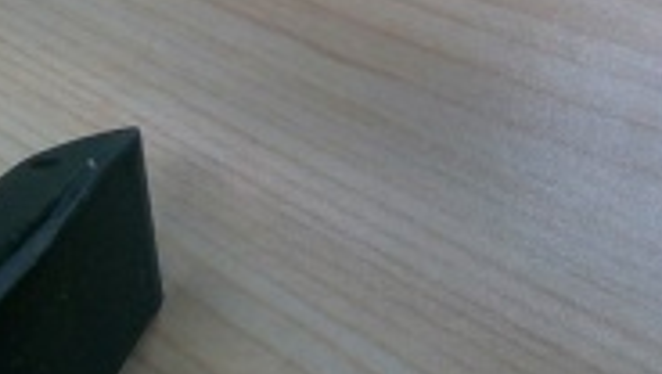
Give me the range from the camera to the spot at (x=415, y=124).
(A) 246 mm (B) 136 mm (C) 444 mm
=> B
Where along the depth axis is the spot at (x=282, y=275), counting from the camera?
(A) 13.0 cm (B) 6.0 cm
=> A
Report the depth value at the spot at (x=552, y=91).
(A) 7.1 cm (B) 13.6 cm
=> B
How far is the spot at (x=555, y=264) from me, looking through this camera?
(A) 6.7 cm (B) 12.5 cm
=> B
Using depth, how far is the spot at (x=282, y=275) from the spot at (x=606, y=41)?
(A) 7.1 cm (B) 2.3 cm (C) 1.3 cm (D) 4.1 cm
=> A
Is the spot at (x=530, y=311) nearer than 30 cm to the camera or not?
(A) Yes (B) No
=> A
